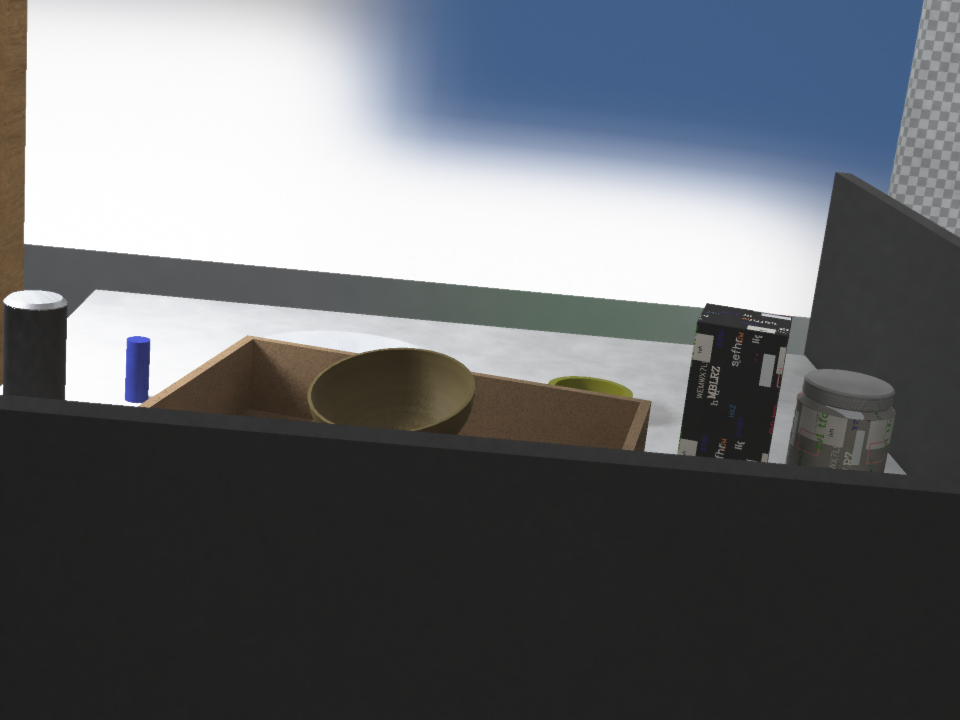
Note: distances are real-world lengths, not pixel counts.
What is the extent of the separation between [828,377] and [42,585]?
77.8cm

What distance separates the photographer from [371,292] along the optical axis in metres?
5.519

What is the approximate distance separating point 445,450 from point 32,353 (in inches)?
27.20

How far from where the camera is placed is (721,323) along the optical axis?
1.172m

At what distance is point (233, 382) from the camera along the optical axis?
1363 millimetres

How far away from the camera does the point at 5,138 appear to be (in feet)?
9.184

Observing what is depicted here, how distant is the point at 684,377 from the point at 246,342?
56.1cm

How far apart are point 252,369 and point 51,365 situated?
220mm

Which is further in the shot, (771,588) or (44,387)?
(44,387)

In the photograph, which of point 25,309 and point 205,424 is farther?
point 25,309

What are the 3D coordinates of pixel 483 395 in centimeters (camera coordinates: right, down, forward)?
(0.3, 3.4, 136.1)

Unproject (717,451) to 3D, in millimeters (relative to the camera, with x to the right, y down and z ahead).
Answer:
(198, 76, 1194)

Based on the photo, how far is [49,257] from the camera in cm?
552.7

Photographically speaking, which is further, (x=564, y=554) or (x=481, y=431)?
(x=481, y=431)

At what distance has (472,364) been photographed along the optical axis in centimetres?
165.5

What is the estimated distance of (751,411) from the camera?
1.178 metres

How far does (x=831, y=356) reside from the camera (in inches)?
68.41

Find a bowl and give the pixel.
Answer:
[395, 391]

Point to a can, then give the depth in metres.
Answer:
[35,344], 1.230 metres
